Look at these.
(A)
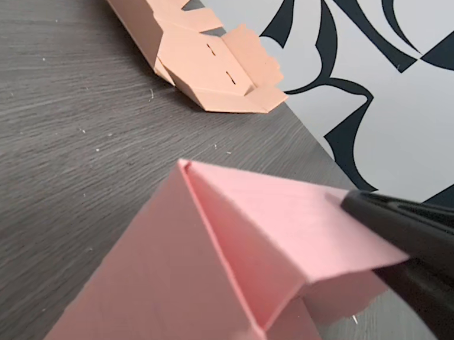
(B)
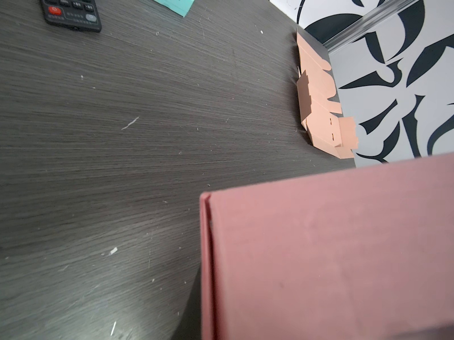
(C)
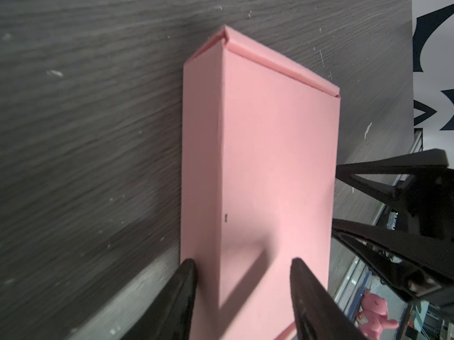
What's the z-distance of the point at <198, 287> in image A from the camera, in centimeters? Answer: 8.5
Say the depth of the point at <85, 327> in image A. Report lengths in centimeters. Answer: 10.8
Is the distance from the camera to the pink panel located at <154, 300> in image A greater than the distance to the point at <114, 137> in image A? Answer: no
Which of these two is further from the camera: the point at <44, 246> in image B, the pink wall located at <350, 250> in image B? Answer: point at <44, 246> in image B
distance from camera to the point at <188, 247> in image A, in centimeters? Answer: 8.9
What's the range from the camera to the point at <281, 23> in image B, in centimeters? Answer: 47.7
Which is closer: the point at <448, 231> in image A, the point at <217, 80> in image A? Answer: point at <448, 231> in image A
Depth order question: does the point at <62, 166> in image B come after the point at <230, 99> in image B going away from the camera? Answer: no
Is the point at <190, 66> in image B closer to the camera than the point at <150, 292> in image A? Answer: no
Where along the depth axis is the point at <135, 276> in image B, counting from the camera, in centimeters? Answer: 17.5
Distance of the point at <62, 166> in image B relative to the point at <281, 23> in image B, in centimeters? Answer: 55.0
